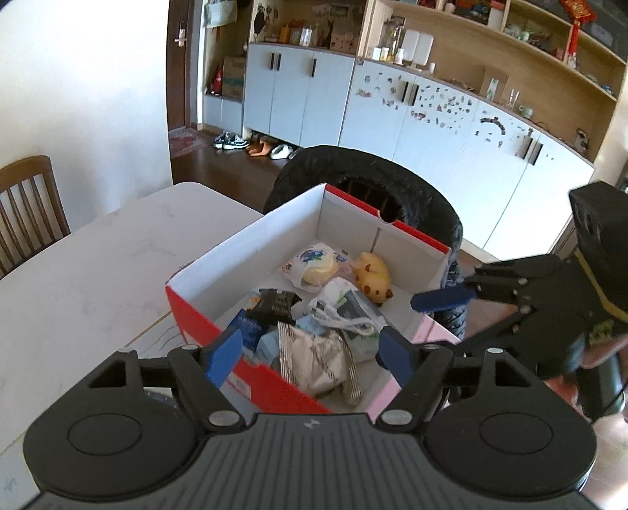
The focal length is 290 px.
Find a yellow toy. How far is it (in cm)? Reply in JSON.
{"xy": [369, 268], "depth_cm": 40.7}
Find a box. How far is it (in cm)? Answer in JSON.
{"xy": [234, 66], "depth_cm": 212.6}
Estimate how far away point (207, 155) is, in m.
2.373
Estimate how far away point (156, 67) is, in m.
0.865
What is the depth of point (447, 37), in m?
1.378
